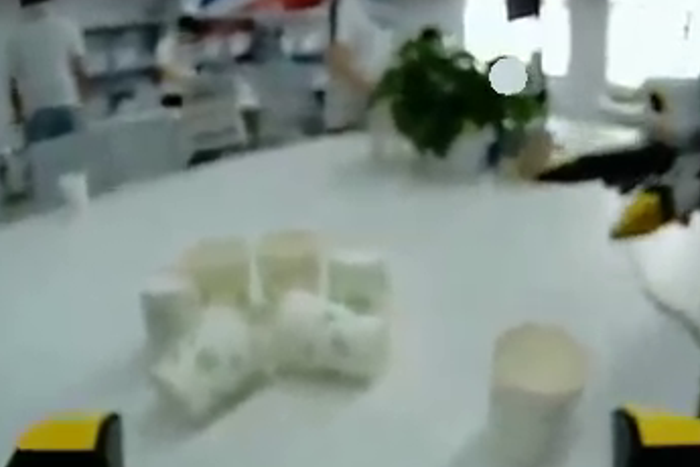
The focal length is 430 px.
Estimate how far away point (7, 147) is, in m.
2.19
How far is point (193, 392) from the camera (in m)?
0.29
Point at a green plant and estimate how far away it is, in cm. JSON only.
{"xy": [437, 94], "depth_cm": 82.0}
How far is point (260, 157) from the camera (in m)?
1.24
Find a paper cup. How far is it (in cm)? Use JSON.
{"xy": [540, 362], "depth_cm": 24.6}
